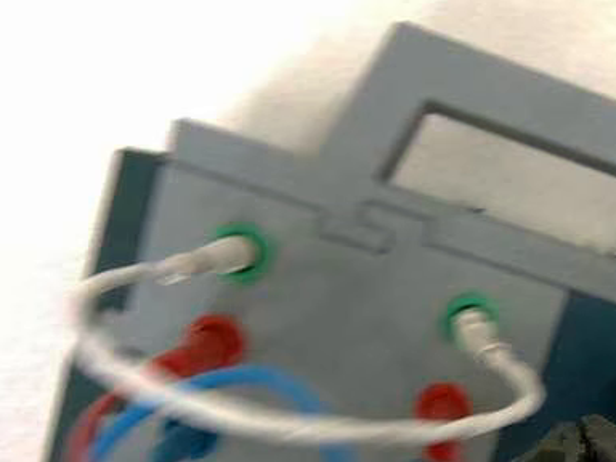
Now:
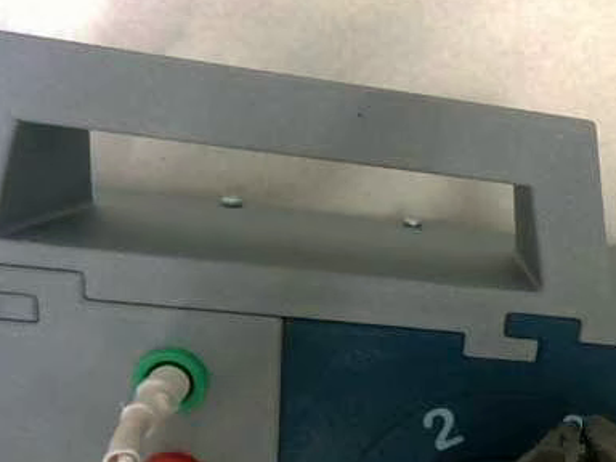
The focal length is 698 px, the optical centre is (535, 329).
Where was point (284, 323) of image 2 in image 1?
[567, 293]
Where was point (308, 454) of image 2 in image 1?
[554, 409]
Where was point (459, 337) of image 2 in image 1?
out of view
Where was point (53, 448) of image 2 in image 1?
[360, 360]
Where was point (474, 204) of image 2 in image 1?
out of view
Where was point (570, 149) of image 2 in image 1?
out of view
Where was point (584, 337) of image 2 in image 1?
out of view
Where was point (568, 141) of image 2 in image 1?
out of view
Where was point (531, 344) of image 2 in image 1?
out of view
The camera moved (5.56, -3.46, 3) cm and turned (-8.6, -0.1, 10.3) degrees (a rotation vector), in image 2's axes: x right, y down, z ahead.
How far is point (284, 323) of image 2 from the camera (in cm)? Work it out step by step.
Same point in image 1: (567, 293)
Lens distortion: small
Without the rotation = (567, 293) rotated by (8.6, 0.1, -10.3) degrees = (552, 181)
Shift in x = 552 − 284 = 268 px
Pixels from centre = 552 − 535 = 17 px
Depth = (focal length × move right − pixels from centre × move ahead) / shift = (698 × 5.56 − 17 × 3) / 268 = (3880.88 − 51) / 268 = 3829.88 / 268 = 14.3 cm
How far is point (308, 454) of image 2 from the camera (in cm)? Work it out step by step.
Same point in image 1: (554, 409)
Lens distortion: small
Without the rotation = (554, 409) rotated by (8.6, 0.1, -10.3) degrees = (560, 300)
Shift in x = 560 − 308 = 252 px
Pixels from centre = 560 − 535 = 25 px
Depth = (focal length × move right − pixels from centre × move ahead) / shift = (698 × 5.56 − 25 × 3) / 252 = (3880.88 − 75) / 252 = 3805.88 / 252 = 15.1 cm
